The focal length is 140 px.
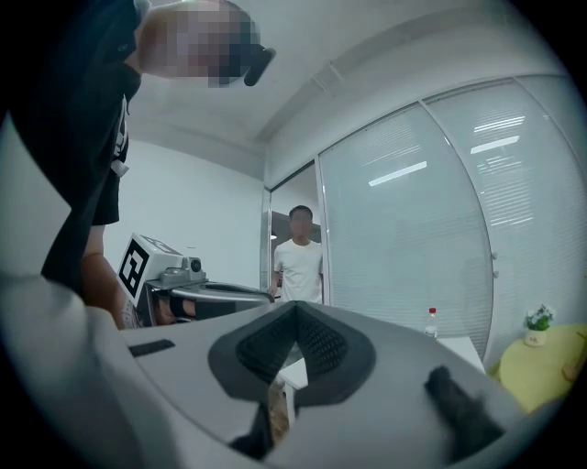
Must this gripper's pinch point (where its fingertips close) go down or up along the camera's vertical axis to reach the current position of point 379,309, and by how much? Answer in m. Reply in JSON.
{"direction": "down", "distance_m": 0.451}

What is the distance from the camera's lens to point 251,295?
115 mm

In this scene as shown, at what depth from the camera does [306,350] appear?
82 mm

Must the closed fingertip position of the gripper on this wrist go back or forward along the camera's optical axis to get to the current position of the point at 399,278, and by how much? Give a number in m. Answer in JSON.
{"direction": "forward", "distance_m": 0.628}

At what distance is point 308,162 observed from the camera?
4.560ft

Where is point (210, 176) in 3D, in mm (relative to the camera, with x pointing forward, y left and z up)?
(1461, 1018, 708)

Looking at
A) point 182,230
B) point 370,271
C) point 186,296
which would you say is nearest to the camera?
point 186,296

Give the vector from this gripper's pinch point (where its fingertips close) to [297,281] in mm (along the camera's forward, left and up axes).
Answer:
(1014, -35, -343)

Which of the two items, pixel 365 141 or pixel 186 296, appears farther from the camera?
pixel 365 141

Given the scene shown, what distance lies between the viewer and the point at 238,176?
5.509ft

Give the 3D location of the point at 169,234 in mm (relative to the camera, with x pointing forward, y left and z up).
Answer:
(1146, 1295, -5)

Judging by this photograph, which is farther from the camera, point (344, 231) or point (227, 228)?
point (227, 228)

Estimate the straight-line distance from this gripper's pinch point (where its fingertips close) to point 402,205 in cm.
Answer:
101.4

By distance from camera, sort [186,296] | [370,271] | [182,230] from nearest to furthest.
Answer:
[186,296]
[370,271]
[182,230]

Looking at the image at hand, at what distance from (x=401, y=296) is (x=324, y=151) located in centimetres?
141.1

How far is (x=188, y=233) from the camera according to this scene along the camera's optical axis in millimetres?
1267

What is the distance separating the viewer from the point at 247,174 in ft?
5.741

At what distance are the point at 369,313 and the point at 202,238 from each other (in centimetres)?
169.8

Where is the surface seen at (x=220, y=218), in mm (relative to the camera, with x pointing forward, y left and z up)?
(1501, 862, 187)

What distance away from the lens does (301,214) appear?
1.133 metres

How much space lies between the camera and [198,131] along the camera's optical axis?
136.3cm

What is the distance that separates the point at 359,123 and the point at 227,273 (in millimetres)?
2061

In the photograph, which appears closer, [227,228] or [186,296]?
[186,296]

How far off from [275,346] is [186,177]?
1878 mm

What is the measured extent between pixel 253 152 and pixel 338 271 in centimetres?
196.2

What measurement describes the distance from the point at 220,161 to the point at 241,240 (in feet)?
3.501

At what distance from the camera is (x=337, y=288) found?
1024 mm
